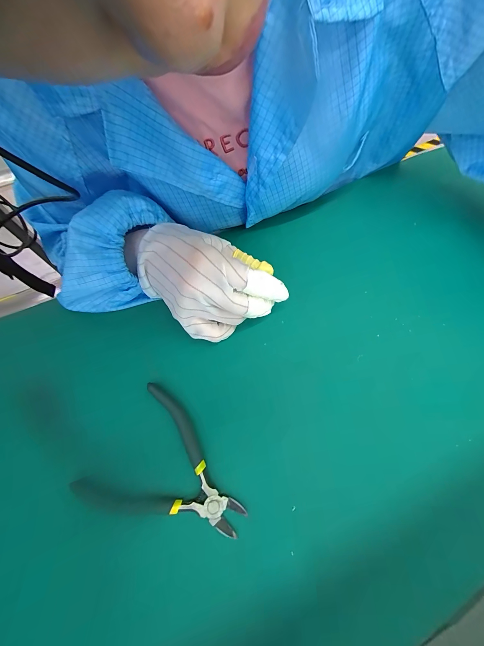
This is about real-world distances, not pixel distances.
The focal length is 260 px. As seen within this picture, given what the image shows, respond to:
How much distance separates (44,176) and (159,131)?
0.299 ft

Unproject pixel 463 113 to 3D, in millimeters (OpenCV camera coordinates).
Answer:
(199, -188, 230)

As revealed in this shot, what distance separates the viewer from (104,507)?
34.1 centimetres

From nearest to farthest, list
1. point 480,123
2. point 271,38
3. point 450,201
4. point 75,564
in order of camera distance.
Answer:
point 271,38
point 480,123
point 75,564
point 450,201

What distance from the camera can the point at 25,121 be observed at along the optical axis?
196 millimetres

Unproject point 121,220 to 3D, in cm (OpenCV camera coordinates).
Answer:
(-10.3, -8.7, 21.7)

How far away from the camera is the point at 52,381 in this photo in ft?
1.269

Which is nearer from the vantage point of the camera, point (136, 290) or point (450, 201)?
point (136, 290)

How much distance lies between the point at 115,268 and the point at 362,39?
0.771 ft

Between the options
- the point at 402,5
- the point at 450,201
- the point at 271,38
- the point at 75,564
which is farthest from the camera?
the point at 450,201

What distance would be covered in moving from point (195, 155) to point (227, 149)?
0.037 metres

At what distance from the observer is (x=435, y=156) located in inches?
13.09

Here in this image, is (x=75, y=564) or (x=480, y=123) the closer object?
(x=480, y=123)

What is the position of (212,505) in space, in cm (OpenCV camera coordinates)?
(-2.2, 13.4, 18.8)

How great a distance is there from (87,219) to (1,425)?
24.4 cm

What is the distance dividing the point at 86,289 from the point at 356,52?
0.265 m

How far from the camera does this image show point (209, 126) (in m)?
0.201

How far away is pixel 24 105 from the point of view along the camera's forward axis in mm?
189

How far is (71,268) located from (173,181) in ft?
0.368

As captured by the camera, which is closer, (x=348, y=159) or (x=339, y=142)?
(x=339, y=142)

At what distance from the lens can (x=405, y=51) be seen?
0.639 feet

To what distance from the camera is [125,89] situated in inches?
6.59

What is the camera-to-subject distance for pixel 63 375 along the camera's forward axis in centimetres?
41.5
